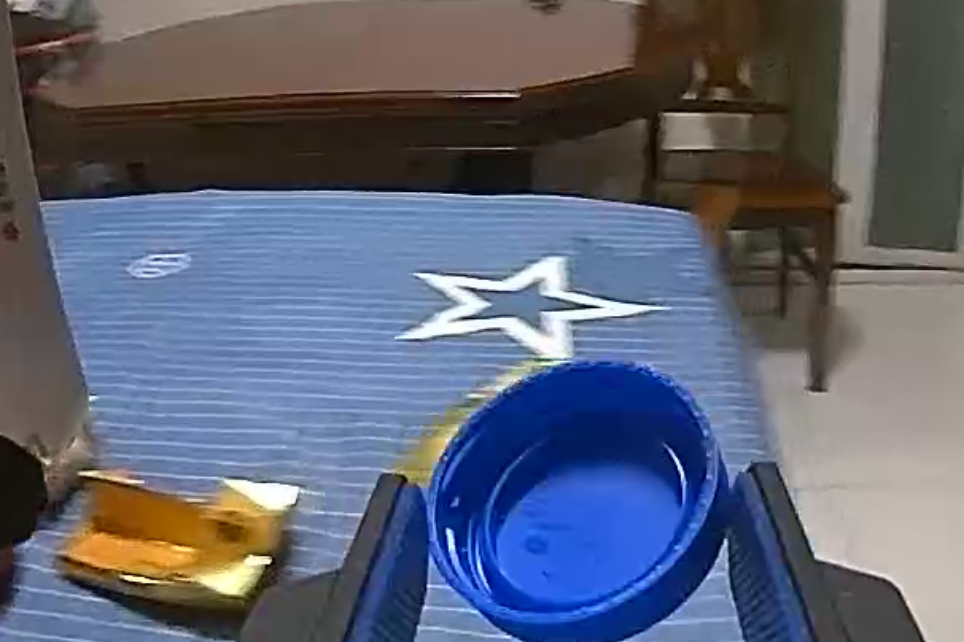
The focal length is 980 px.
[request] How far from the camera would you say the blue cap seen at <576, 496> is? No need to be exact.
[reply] 12 cm
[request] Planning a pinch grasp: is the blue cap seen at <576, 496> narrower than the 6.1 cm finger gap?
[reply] yes
